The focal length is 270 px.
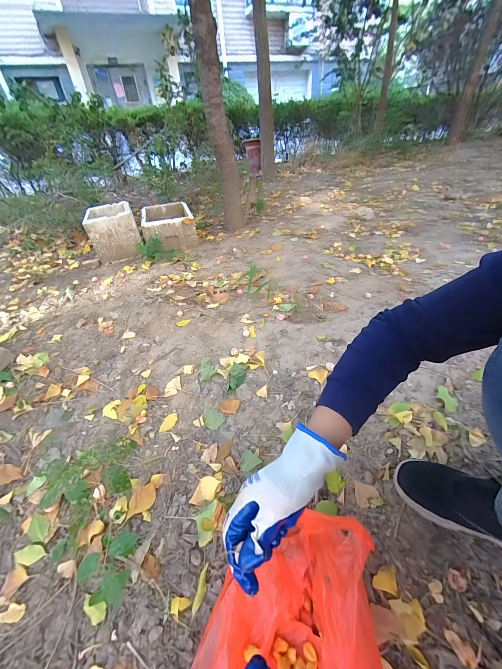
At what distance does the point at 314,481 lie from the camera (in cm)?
29.1

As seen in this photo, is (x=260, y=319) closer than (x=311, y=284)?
Yes

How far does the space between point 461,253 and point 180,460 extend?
1.577 m

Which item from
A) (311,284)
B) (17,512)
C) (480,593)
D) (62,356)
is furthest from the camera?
(311,284)

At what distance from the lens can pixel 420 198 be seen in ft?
7.130

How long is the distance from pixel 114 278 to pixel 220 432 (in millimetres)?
1018

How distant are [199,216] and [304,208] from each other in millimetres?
819

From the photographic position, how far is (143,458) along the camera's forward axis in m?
0.589

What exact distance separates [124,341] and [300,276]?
77.6 cm

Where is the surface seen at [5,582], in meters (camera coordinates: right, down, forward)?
(-0.392, 0.396, 0.438)

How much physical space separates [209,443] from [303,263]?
3.307ft

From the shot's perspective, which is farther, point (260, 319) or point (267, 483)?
point (260, 319)

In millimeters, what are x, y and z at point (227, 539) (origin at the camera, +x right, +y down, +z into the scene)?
(-26, 220, 295)

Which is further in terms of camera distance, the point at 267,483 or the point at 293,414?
the point at 293,414

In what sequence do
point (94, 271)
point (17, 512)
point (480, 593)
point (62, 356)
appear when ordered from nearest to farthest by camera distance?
point (480, 593)
point (17, 512)
point (62, 356)
point (94, 271)

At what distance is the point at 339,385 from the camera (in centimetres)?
34.7

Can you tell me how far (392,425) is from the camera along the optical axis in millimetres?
612

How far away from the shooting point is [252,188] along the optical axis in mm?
2315

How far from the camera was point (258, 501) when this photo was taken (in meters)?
0.292

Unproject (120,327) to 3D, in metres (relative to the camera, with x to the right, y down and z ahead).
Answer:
(-0.465, -0.023, 0.981)

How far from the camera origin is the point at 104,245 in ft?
4.700

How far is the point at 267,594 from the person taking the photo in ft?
1.196

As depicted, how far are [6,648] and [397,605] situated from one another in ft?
1.828
